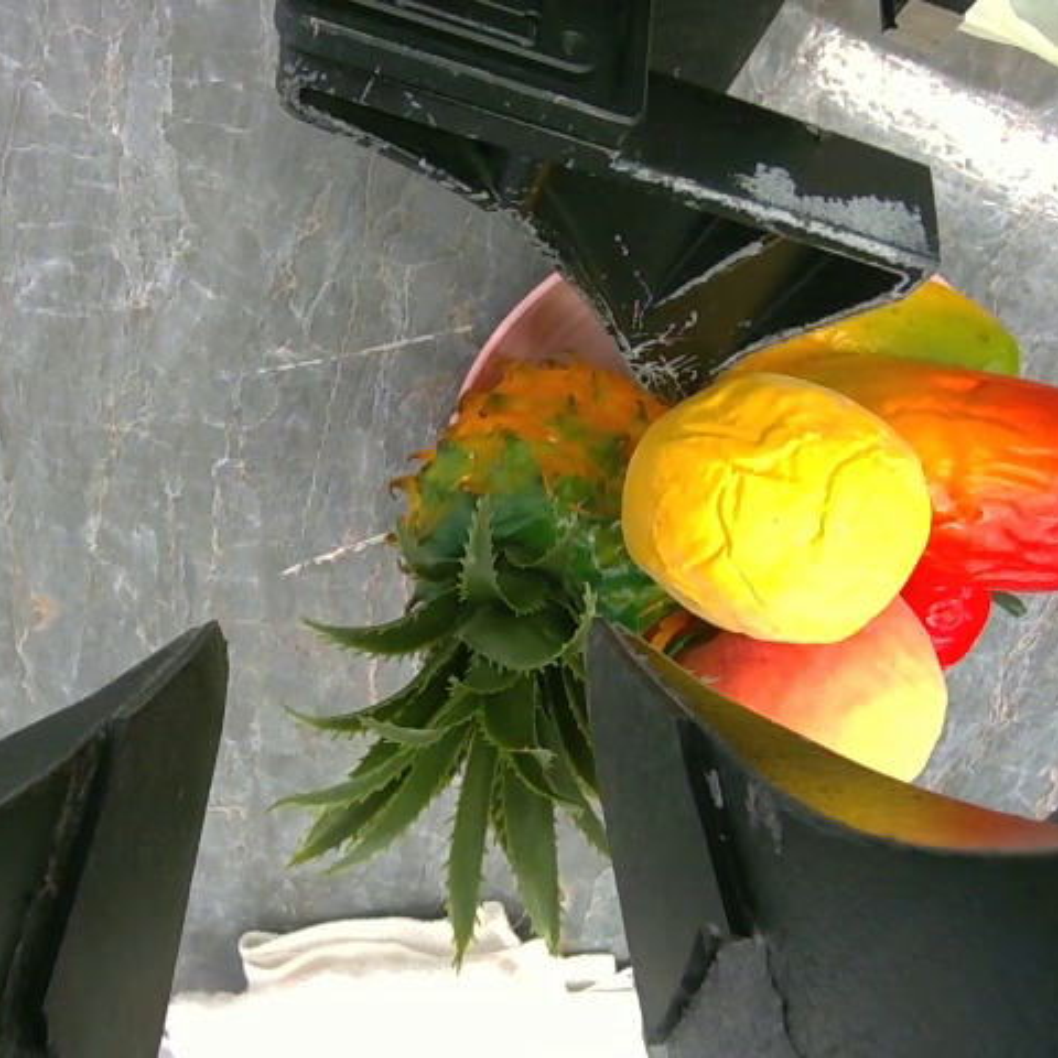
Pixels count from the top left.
please estimate depth for the wrinkled yellow orange at pixel [776, 505]
[cm]
That's 17.4 cm.
Across, is the wrinkled yellow orange at pixel [776, 505] bigger than 10 cm? Return a boolean.
False
